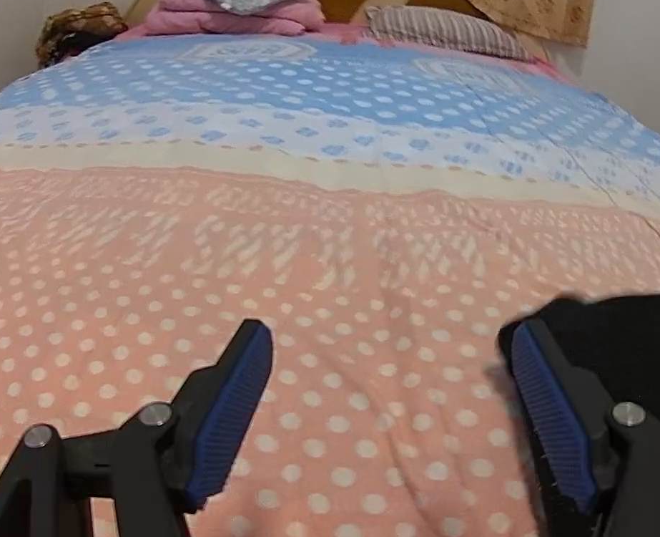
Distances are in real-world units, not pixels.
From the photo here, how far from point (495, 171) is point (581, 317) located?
10.92 inches

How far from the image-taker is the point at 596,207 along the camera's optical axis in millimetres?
416

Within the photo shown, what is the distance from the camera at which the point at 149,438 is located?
0.073 m

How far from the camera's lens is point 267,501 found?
0.576 feet

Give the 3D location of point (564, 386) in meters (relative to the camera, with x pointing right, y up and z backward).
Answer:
(0.048, -0.026, -0.080)

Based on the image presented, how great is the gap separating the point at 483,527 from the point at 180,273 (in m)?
0.240

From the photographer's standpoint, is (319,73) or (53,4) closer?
(319,73)

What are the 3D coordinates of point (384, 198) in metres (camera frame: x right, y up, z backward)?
(0.050, 0.064, -0.398)

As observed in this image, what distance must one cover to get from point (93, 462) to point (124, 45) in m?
1.244

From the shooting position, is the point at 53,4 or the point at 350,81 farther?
the point at 53,4

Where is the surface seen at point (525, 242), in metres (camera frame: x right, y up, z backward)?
(0.163, 0.019, -0.342)

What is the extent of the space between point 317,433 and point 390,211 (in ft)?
0.746

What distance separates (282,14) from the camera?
120.4 cm

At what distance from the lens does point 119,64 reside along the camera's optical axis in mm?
812

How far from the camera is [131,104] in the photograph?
1.907 ft

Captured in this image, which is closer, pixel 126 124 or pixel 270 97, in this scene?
pixel 126 124

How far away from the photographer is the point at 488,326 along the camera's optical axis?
259 mm

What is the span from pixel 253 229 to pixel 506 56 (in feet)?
4.557

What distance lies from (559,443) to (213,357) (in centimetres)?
19.8

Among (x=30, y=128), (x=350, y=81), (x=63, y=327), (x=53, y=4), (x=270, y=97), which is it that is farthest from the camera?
(x=53, y=4)

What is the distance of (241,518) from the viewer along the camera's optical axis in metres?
0.167

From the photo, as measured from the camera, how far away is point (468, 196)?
417mm

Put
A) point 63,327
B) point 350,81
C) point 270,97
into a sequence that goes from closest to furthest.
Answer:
point 63,327 → point 270,97 → point 350,81
